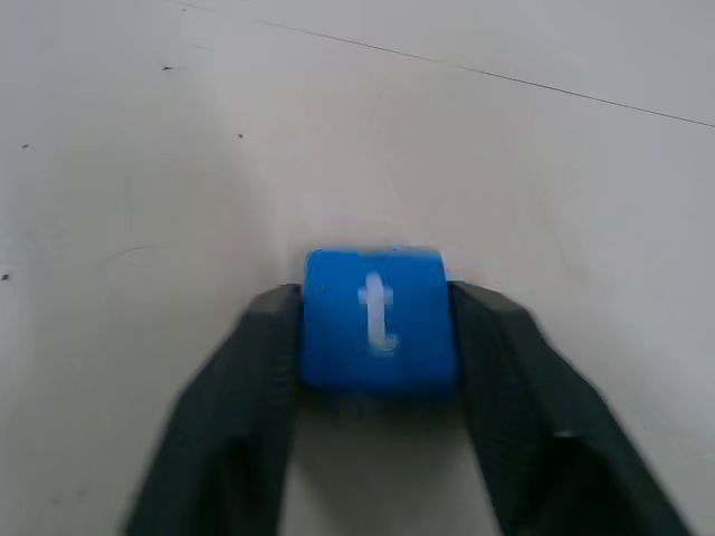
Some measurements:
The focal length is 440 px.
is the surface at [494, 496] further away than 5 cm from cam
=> yep
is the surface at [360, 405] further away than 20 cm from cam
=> nope
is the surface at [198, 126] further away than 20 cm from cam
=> nope
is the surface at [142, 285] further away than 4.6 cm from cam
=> yep
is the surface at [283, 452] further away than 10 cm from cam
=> nope
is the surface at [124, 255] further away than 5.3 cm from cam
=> yep
